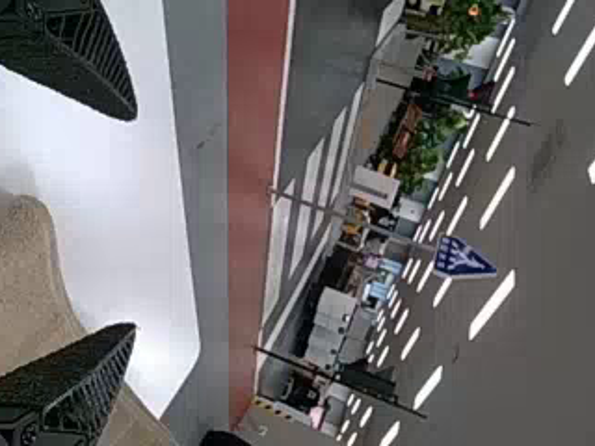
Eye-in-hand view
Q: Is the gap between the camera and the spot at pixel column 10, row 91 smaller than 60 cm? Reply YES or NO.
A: YES
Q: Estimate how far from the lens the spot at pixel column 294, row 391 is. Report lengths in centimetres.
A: Approximately 1019 cm
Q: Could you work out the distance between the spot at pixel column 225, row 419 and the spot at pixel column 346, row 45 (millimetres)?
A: Approximately 5030 mm
